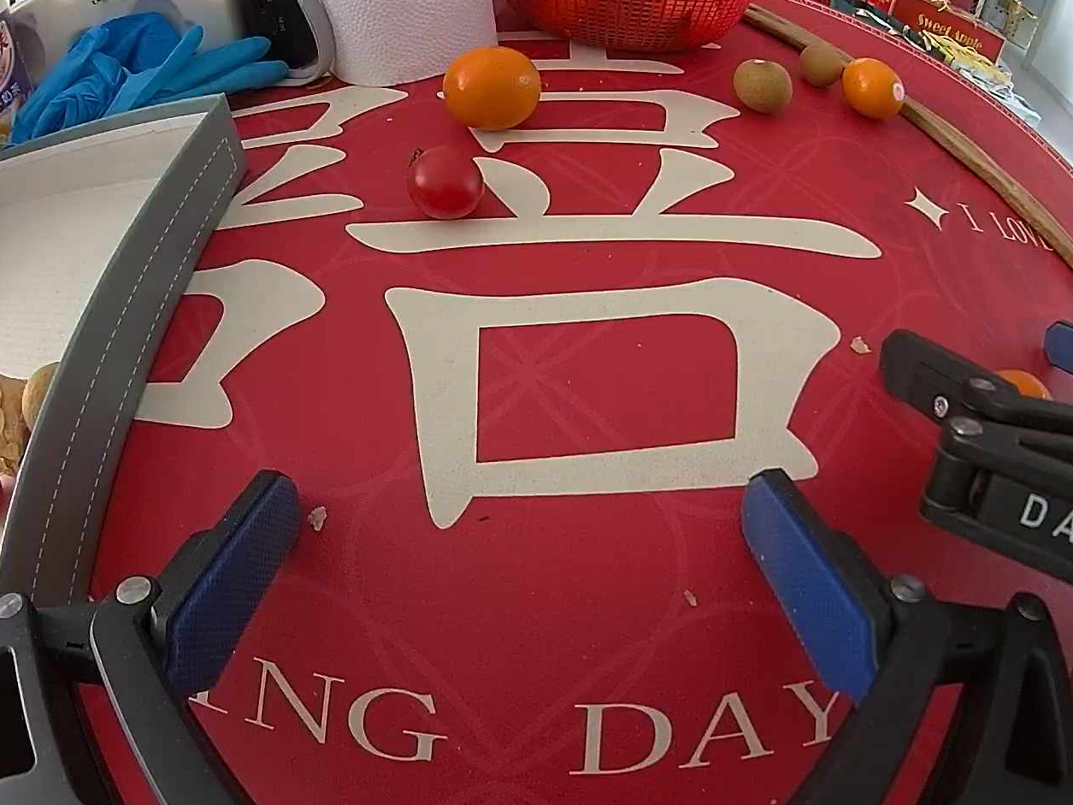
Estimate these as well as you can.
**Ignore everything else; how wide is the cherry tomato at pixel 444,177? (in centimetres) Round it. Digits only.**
2

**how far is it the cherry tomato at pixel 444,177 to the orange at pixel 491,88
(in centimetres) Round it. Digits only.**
5

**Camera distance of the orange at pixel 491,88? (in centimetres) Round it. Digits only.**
17

